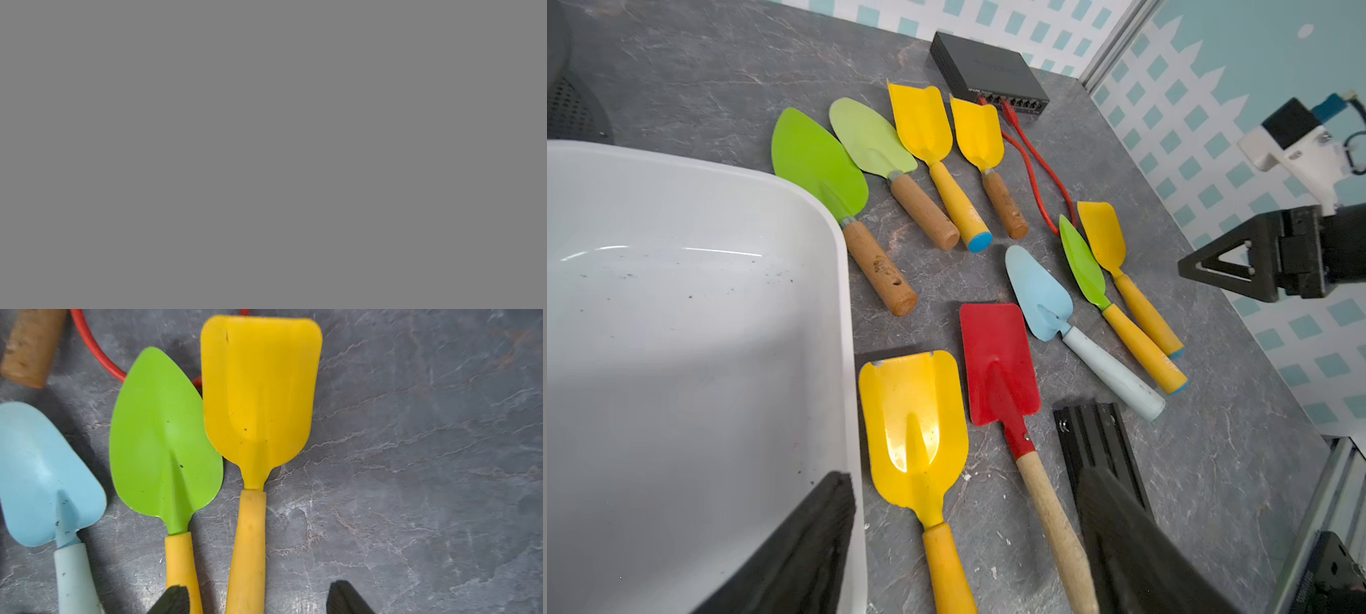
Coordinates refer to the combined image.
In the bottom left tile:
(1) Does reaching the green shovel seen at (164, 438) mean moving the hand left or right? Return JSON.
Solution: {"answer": "left"}
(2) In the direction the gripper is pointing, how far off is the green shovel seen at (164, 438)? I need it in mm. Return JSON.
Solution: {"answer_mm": 100}
